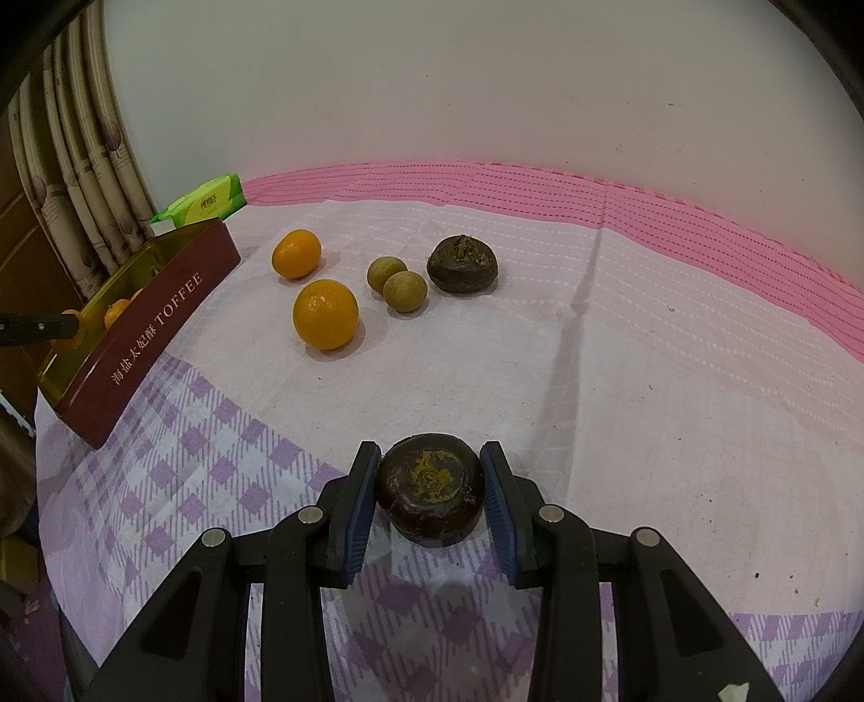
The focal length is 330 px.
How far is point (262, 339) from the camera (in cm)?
19.3
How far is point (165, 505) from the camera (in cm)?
11.6
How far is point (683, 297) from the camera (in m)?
0.174
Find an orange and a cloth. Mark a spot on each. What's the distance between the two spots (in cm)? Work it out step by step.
Orange: pixel (325, 305), depth ≈ 16.1 cm
Cloth: pixel (655, 362), depth ≈ 14.3 cm
Difference across the image ≈ 17.1 cm
Depth difference = 16.1 - 14.3 = 1.8 cm
Straight-line distance = √(difference across the image² + depth difference²) = √(17.1² + 1.8²) = 17.2 cm
